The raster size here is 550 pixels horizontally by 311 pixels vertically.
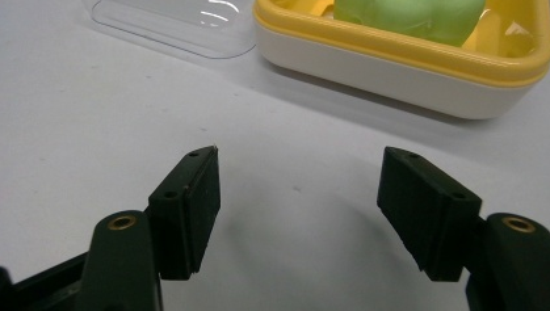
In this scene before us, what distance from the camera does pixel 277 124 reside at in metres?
0.140

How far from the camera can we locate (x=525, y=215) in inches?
4.38

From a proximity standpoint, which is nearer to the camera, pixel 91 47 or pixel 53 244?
pixel 53 244

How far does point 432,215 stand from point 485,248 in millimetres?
12

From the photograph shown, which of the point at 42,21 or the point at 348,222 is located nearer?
the point at 348,222

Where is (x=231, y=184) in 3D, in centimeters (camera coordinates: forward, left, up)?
(12.2, 1.9, -1.2)

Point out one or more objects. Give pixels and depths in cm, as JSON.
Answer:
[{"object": "box wall", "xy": [391, 71], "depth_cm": 12.4}, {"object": "lid", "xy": [175, 19], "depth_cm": 19.2}]

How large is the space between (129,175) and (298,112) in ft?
0.276

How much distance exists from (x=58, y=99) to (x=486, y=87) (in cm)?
20.5

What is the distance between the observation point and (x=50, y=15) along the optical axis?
0.200 meters

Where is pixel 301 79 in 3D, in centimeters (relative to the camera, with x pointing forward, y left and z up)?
(15.7, -1.4, 4.2)

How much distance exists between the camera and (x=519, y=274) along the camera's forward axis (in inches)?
1.95

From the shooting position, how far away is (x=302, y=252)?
105 millimetres

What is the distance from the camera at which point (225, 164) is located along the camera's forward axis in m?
0.128

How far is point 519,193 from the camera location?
0.382 feet

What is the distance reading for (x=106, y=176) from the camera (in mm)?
126

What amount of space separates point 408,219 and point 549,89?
0.137 metres

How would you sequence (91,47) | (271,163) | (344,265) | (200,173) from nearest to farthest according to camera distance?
(200,173), (344,265), (271,163), (91,47)
